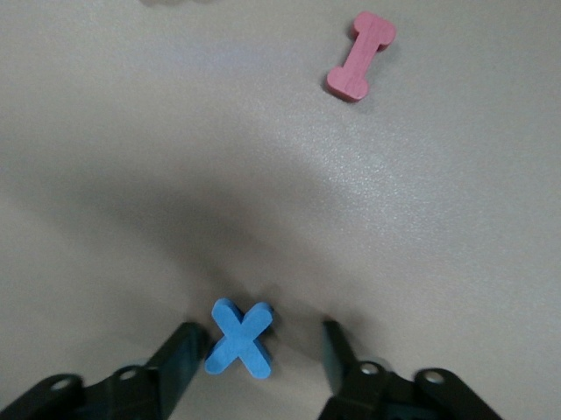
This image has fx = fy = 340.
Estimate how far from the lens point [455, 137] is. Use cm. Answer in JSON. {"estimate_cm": 14.0}
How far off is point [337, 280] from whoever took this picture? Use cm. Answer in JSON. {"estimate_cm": 14.6}
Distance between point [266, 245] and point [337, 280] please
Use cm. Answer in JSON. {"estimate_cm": 3.4}
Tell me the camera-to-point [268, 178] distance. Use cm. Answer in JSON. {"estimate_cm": 14.2}
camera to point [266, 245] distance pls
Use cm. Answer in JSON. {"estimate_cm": 14.5}
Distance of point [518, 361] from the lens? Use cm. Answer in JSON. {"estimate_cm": 15.0}
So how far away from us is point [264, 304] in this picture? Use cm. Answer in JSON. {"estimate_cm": 14.5}
